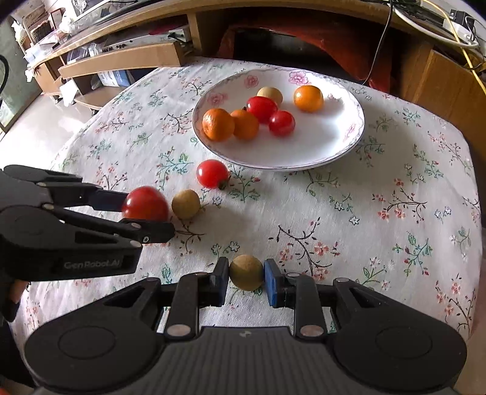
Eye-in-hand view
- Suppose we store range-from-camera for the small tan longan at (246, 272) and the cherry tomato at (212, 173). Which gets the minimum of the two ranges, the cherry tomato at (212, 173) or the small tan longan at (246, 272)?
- the small tan longan
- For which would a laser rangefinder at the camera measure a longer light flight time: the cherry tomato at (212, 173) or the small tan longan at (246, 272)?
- the cherry tomato
